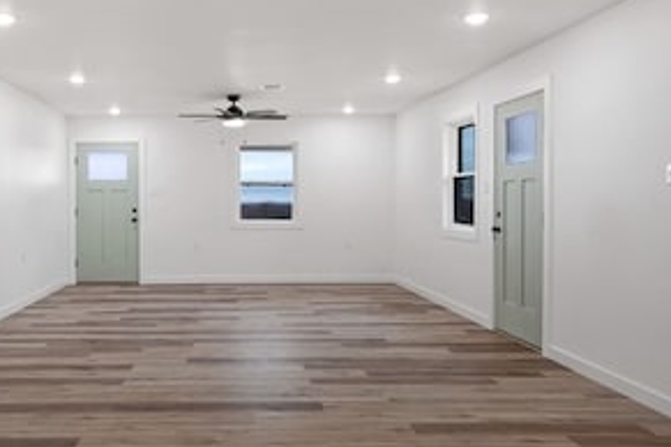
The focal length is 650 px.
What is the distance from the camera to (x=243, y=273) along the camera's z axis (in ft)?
31.9

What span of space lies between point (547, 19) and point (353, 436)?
3.22 m

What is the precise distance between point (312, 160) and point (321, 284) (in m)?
1.85

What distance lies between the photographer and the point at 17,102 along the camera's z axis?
6.78m

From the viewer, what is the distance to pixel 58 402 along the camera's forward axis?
3836 mm

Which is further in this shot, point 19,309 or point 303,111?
point 303,111

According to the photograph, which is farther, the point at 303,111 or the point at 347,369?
the point at 303,111

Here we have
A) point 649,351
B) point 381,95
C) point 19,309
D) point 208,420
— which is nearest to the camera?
point 208,420

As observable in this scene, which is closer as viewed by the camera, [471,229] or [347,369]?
[347,369]

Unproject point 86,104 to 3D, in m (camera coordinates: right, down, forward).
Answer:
(-3.33, -1.58, 8.17)

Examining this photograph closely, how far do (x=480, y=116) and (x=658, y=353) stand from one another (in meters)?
3.25

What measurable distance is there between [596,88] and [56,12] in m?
3.75

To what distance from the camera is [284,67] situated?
6166 mm

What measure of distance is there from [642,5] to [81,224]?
7639mm

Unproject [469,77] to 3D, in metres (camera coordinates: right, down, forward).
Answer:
(1.34, -1.55, 7.09)

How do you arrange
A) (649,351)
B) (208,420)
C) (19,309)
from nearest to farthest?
1. (208,420)
2. (649,351)
3. (19,309)

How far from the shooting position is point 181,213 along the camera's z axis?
9490 mm

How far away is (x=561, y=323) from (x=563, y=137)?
1.44 meters

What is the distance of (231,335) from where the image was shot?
5.96 metres

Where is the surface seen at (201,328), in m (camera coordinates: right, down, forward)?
(-1.34, 1.02, 6.24)

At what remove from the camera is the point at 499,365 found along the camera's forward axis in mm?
5242

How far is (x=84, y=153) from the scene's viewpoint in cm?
915

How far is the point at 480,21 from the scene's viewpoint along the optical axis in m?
4.85
